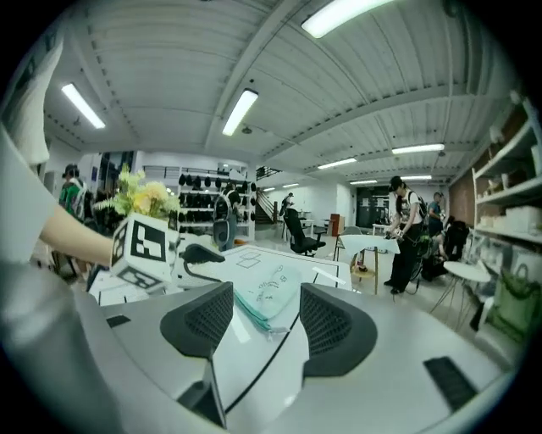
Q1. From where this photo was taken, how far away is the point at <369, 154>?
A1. 294 cm

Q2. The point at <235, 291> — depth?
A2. 33 cm

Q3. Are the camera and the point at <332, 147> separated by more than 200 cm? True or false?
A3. true

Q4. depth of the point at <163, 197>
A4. 27 cm

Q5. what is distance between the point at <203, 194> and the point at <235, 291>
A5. 296 cm

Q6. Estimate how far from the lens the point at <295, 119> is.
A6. 211 cm

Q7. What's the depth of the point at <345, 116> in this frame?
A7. 171 cm

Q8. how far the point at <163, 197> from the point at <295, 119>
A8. 282 cm

